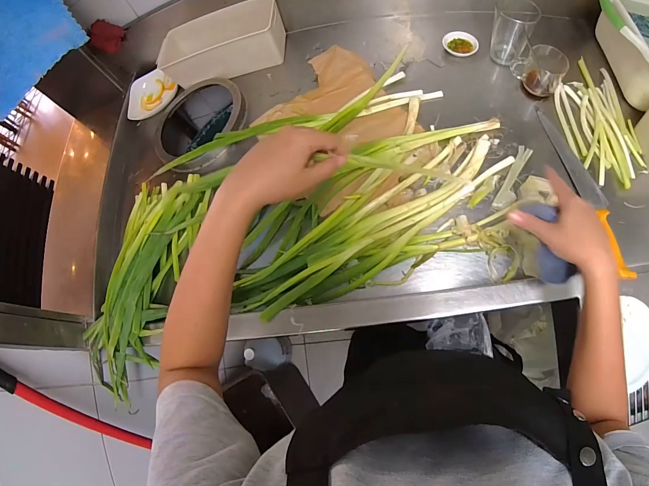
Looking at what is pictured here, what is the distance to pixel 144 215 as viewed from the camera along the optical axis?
663 mm

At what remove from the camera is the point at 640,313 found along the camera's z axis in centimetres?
57.3

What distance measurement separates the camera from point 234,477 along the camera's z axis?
0.704 ft

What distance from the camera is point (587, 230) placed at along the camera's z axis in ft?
1.00

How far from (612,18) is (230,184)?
691 mm

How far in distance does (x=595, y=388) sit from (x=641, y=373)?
0.52 meters

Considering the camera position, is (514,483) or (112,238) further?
(112,238)

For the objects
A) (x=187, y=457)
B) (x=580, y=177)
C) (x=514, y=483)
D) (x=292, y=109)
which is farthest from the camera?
(x=292, y=109)

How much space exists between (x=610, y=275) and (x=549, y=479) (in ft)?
0.77

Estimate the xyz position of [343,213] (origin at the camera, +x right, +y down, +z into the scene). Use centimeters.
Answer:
(3.0, -4.7, 58.1)

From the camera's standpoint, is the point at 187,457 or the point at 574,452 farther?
the point at 187,457

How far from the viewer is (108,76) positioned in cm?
71.4

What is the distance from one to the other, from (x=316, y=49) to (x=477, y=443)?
756 millimetres

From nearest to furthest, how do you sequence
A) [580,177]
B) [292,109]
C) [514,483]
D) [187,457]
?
[514,483], [187,457], [580,177], [292,109]

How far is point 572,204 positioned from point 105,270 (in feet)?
2.66

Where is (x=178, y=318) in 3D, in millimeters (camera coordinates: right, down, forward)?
(-150, 71, 339)

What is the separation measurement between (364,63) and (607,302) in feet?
1.99

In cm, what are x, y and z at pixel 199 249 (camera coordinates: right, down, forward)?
(-12.1, 0.4, 33.4)

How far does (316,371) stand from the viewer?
4.354ft

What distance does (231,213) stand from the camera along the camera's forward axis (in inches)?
12.73

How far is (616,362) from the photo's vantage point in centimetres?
28.0

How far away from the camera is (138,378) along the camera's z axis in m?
0.72
